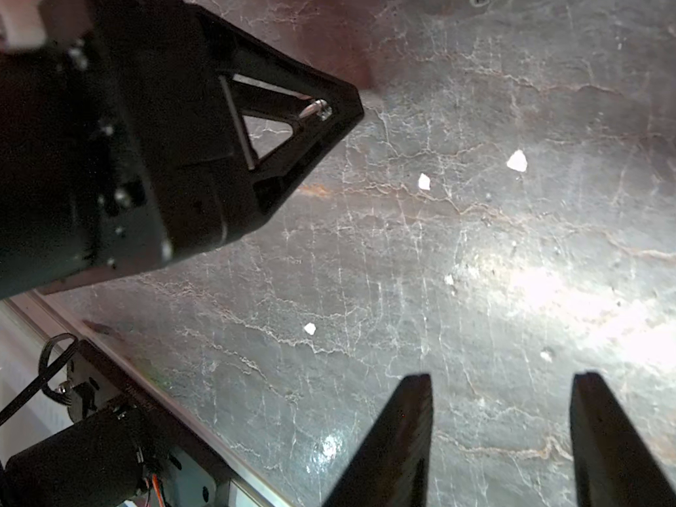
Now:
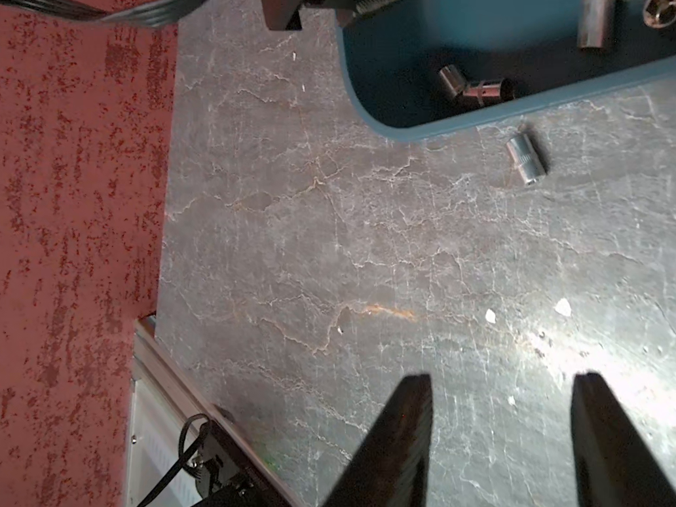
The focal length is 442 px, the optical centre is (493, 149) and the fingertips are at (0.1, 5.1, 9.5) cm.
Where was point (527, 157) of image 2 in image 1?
out of view
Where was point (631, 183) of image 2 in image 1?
out of view
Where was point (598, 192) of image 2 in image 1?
[569, 7]
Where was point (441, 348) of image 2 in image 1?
[362, 227]
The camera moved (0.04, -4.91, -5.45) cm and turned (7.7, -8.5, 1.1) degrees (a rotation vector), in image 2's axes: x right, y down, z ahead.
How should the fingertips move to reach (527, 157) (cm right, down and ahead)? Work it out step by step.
Match in image 1: out of view, so can't triangulate
Estimated depth ≈ 23.4 cm
Right of the camera = (x - centre x) * depth / focal length = (527 - 493) * 23.4 / 442 = 1.8 cm
Down from the camera = (y - centre y) * depth / focal length = (157 - 149) * 23.4 / 442 = 0.4 cm
From the fingertips = (right, down, depth) - fingertips = (1.8, 0.4, 23.4) - (0.1, 5.1, 9.5) = (1.7, -4.7, 13.9) cm
Between the fingers? no
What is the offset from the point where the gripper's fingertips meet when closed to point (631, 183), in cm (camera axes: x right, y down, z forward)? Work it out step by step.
Match in image 1: out of view, so can't triangulate
Estimated depth ≈ 21.4 cm
Right of the camera = (x - centre x) * depth / focal length = (631 - 493) * 21.4 / 442 = 6.7 cm
Down from the camera = (y - centre y) * depth / focal length = (183 - 149) * 21.4 / 442 = 1.6 cm
From the fingertips = (right, down, depth) - fingertips = (6.7, 1.6, 21.4) - (0.1, 5.1, 9.5) = (6.6, -3.5, 11.9) cm
Between the fingers? no
